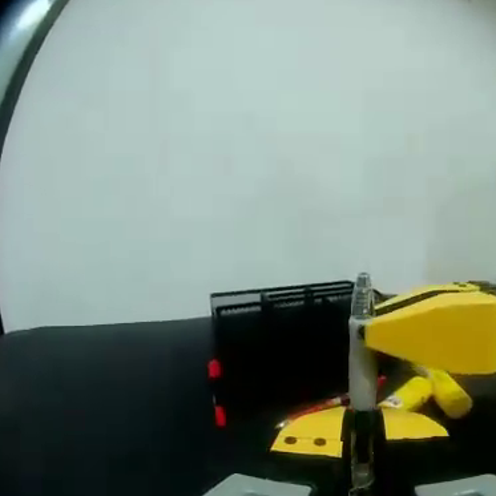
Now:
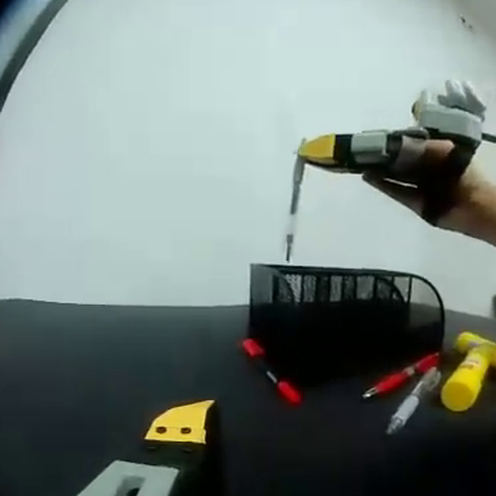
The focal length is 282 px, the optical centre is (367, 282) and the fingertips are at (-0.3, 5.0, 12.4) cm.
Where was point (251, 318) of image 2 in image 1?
[214, 342]
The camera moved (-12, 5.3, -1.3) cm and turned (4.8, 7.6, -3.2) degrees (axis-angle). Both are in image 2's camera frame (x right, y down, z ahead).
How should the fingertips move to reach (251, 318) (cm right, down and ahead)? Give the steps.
In image 1: (214, 342)
Lens distortion: too large to triangulate
Estimated depth ≈ 32.1 cm
Right of the camera ≈ -14.1 cm
Down from the camera ≈ 4.4 cm
Offset = (right, down, depth) - fingertips = (-14.1, 4.4, 32.1) - (-0.3, 5.0, 12.4) = (-13.8, -0.6, 19.7) cm
Between the fingers? no
